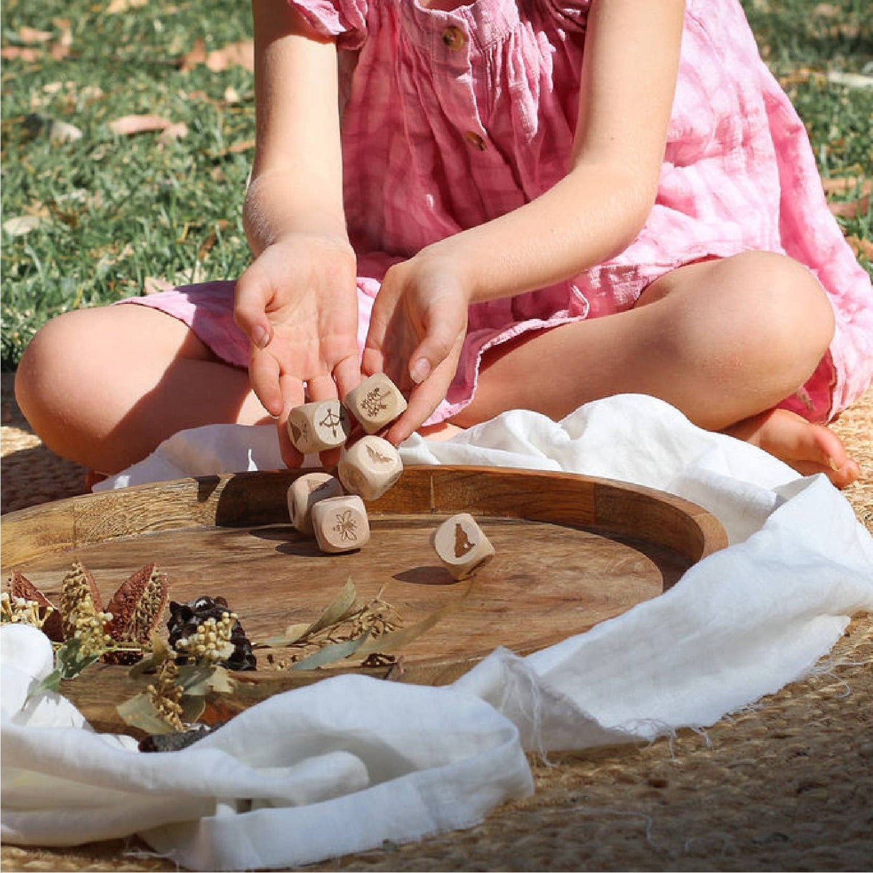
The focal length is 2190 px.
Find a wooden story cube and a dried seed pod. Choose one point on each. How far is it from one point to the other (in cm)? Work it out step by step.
Wooden story cube: at (462, 545), depth: about 118.6 cm
Dried seed pod: at (197, 618), depth: about 109.4 cm
Difference in the image plane: about 13.7 cm
Depth difference = 118.6 - 109.4 = 9.2 cm
Straight-line distance = sqrt(difference in the image plane^2 + depth difference^2) = sqrt(13.7^2 + 9.2^2) = 16.5 cm
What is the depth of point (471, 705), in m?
1.020
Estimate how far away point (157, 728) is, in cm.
104.1
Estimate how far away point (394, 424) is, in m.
1.291
